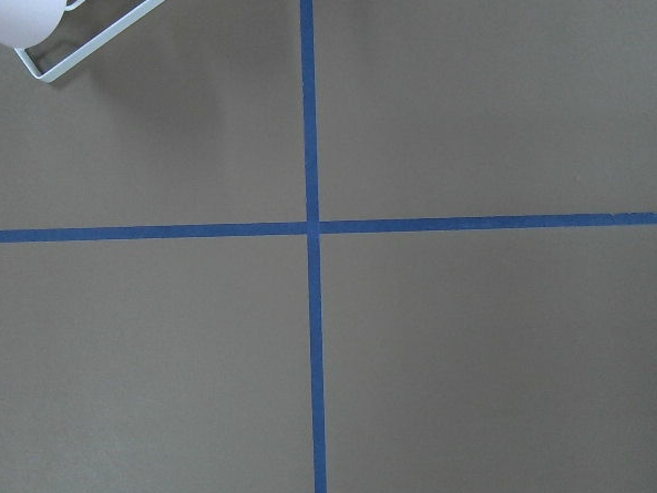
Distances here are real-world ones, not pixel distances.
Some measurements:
Euclidean point <10, 423>–point <116, 39>:
32.4 cm
point <536, 481> observed depth:
42.3 cm
point <535, 271> distance to camera:
40.7 cm
point <10, 423> depth (from camera):
42.3 cm
point <303, 176> depth from viewpoint:
40.3 cm
estimated depth of point <273, 126>:
40.0 cm
estimated 3D distance, point <303, 176> to point <273, 126>:
4.5 cm
camera depth of point <381, 250>:
40.7 cm
